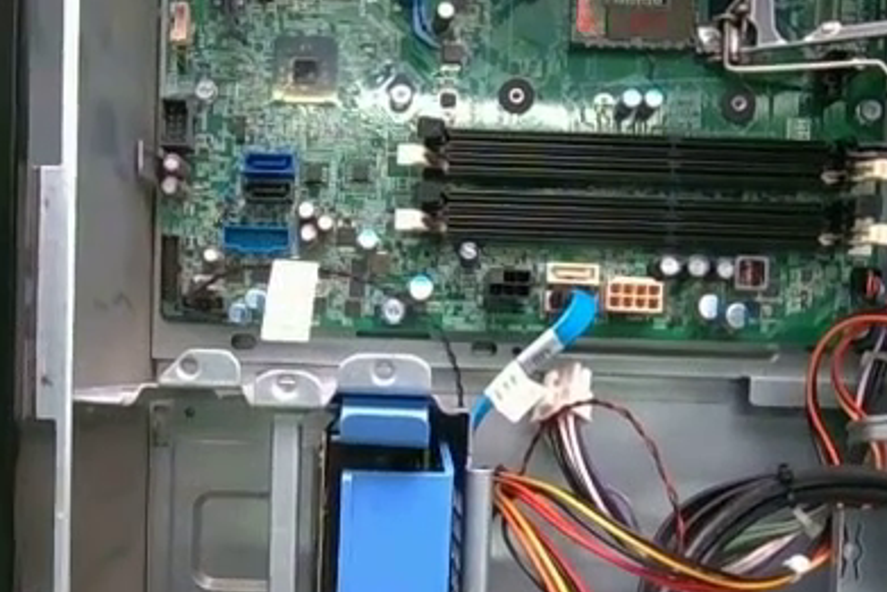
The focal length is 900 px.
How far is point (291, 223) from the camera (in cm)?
30.7
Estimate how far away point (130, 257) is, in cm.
28.4
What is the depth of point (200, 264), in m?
0.31
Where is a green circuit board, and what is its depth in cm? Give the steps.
Position in the image: (291, 55)
Edge pixels: (164, 95), (885, 95)
Size in pixels = 885 - 164 = 721 px
Actual size ≈ 24.7 cm
Distance = focal length × actual size / size in pixels = 900 × 24.7 / 721 = 30.8 cm
